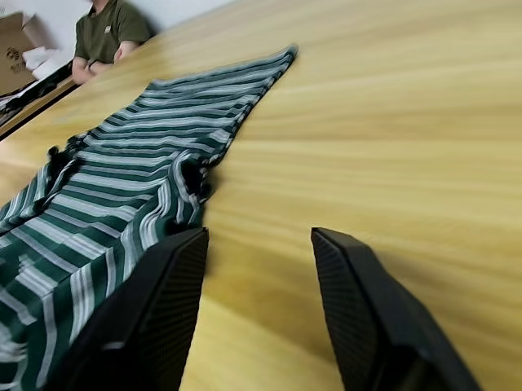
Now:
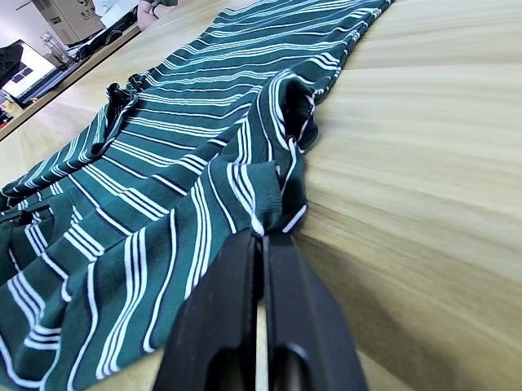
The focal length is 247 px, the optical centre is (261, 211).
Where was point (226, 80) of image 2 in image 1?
[153, 143]
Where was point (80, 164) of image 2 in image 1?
[21, 220]
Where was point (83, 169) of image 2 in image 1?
[25, 224]
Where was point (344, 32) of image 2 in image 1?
[236, 111]
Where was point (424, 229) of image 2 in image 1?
[263, 242]
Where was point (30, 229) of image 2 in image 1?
out of view
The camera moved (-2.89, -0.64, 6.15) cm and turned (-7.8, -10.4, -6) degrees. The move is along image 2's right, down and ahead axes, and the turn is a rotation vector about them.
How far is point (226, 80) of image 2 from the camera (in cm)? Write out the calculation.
In image 1: (153, 143)
Lens distortion: small
Corrected for the turn = (153, 143) rotated by (7.8, 10.4, 6) degrees = (208, 102)
Disparity in y = 102 - 80 = 22 px
Pixels from centre = 102 - 211 = -109 px
Depth = (focal length * move down - pixels from centre * move ahead) / disparity = (247 * (-0.64) - (-109) * 6.15) / 22 = (-158.08 - (-670.35)) / 22 = 512.27 / 22 = 23.3 cm
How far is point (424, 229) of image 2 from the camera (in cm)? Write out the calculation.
In image 1: (263, 242)
Lens distortion: small
Corrected for the turn = (263, 242) rotated by (7.8, 10.4, 6) degrees = (307, 211)
Disparity in x = 307 - 424 = -117 px
Pixels from centre = 307 - 261 = 46 px
Depth = (focal length * move right - pixels from centre * move ahead) / disparity = (247 * (-2.89) - 46 * 6.15) / (-117) = (-713.83 - 282.9) / (-117) = -996.73 / (-117) = 8.5 cm
